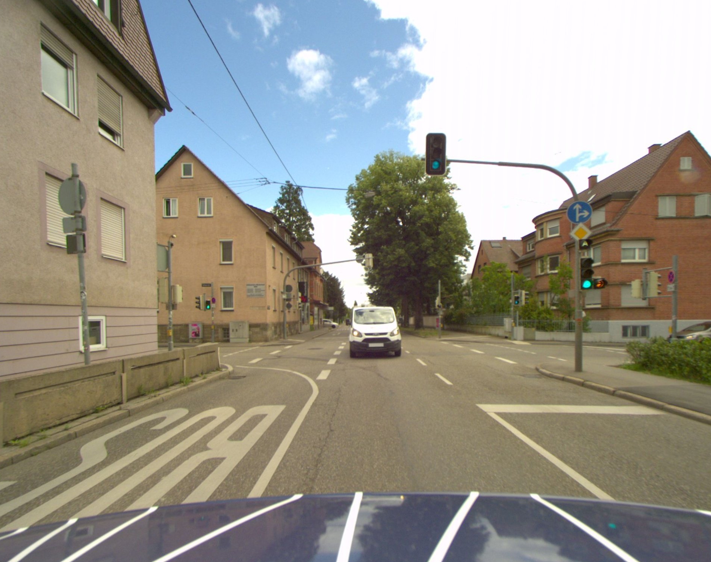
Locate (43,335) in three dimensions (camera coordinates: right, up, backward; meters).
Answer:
(-5.97, -1.07, -6.56)

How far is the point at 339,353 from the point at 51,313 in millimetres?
10703

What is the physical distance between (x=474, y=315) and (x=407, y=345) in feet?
46.8

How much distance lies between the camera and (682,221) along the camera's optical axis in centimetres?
2216

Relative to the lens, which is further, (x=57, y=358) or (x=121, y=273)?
(x=121, y=273)

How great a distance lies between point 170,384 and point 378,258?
26017 millimetres

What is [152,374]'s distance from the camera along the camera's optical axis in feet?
22.6

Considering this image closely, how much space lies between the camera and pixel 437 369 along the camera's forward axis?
10.3m

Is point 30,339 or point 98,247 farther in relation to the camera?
point 98,247

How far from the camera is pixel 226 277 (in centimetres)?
2228

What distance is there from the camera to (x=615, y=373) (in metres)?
8.82

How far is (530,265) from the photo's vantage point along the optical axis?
108 ft

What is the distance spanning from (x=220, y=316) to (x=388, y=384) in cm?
1692

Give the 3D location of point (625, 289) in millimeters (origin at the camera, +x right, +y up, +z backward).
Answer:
(17435, -613, -21924)

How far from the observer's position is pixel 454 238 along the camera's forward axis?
96.1 feet

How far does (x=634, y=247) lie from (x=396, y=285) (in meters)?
18.2

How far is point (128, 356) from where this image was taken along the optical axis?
8806 millimetres

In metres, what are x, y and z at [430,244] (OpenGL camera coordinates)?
(6.54, 3.05, -30.45)

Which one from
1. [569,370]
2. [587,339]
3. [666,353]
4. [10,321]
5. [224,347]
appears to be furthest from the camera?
[587,339]

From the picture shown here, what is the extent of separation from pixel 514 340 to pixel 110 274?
68.8 ft

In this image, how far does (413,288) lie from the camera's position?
109 feet

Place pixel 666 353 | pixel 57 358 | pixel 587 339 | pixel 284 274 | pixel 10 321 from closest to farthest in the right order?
pixel 10 321 < pixel 57 358 < pixel 666 353 < pixel 587 339 < pixel 284 274

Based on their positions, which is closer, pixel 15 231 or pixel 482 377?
pixel 15 231
